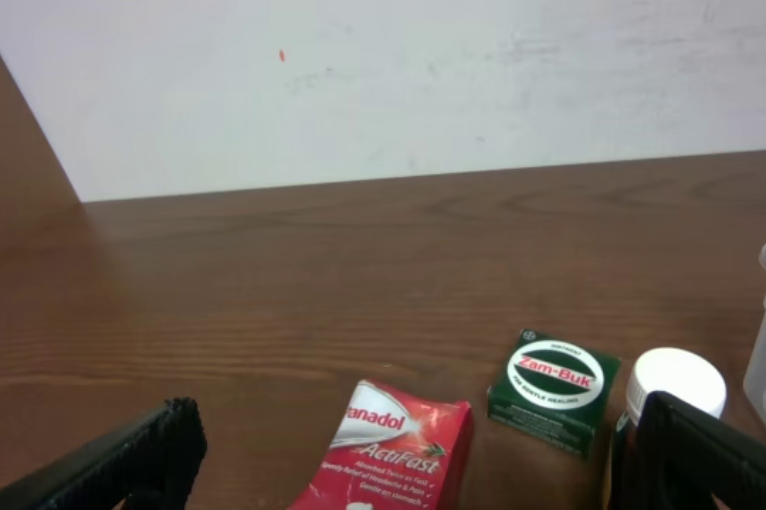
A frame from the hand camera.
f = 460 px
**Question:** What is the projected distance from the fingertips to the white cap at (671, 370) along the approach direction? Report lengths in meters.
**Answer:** 0.061

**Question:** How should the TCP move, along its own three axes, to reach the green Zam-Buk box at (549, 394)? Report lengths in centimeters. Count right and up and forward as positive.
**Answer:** 8.3, -11.6, 13.2

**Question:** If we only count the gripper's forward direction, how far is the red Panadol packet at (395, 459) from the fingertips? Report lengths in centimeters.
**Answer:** 9.0

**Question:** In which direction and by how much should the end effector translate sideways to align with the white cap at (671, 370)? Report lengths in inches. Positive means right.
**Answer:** 3.8

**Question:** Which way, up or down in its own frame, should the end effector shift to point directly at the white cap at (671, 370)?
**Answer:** down

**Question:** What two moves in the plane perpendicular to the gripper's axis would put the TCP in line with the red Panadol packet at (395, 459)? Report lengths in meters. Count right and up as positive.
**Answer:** -0.005, -0.120

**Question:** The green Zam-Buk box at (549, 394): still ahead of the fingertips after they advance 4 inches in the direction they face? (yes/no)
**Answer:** yes

